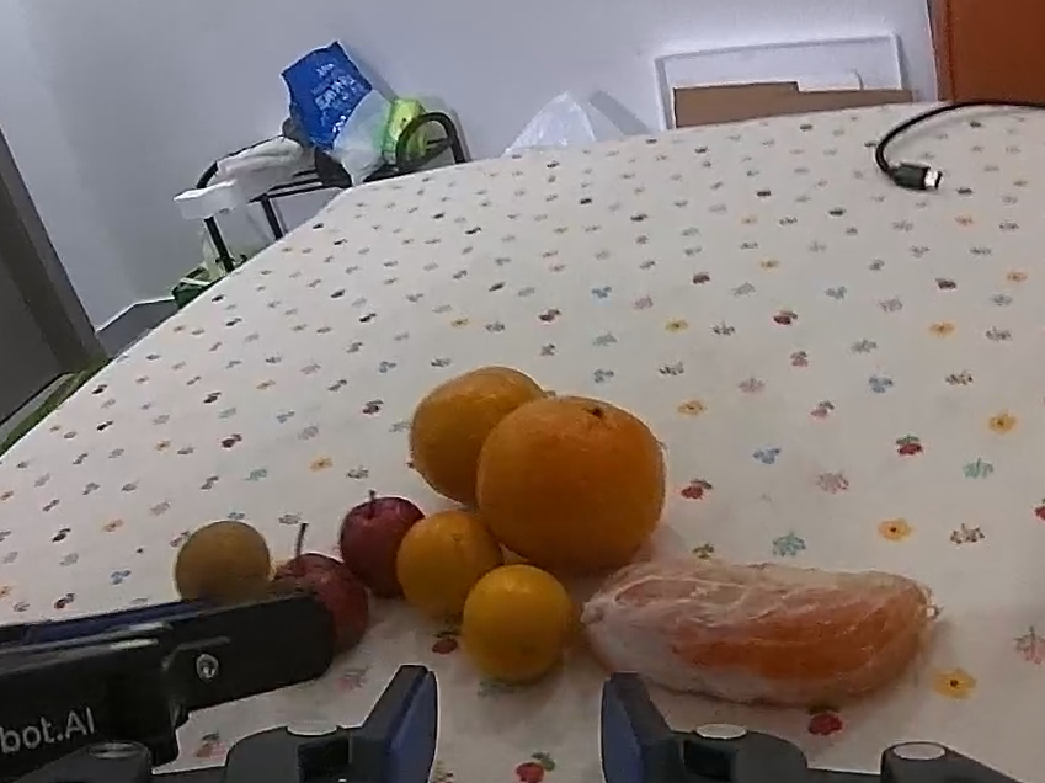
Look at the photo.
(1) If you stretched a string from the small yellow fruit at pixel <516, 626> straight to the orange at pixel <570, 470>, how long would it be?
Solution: 3.6 centimeters.
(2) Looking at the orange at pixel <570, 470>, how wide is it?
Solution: 4.2 centimeters.
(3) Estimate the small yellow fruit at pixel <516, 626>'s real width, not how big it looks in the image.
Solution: 2.3 centimeters.
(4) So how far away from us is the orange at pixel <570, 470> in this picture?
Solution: 20.0 centimeters.
